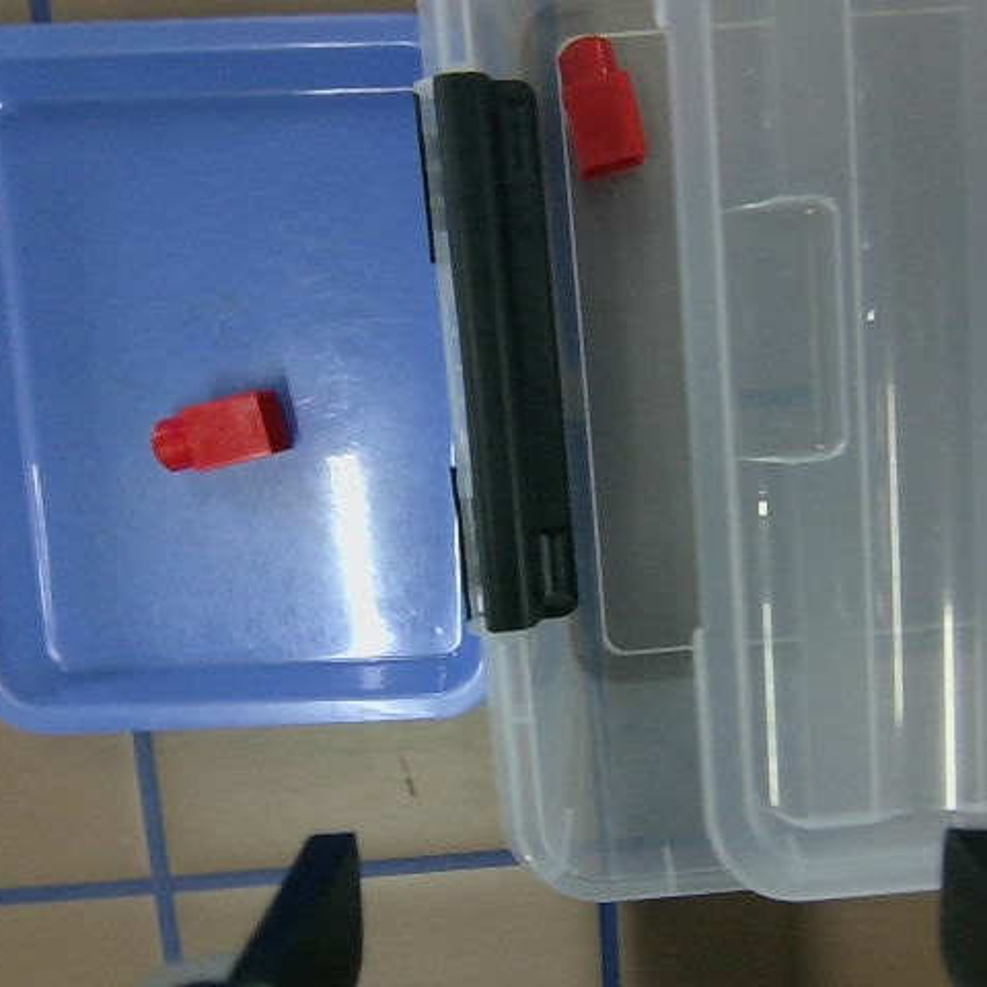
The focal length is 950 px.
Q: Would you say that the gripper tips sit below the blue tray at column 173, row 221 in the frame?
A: yes
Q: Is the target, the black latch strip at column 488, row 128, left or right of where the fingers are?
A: left
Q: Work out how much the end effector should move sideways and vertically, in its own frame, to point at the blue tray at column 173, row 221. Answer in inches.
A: left by 8.3; up by 6.3
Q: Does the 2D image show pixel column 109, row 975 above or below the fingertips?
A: below
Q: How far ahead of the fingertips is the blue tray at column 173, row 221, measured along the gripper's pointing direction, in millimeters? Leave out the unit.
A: 319
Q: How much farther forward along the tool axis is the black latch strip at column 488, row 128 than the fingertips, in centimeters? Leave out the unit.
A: 15.2
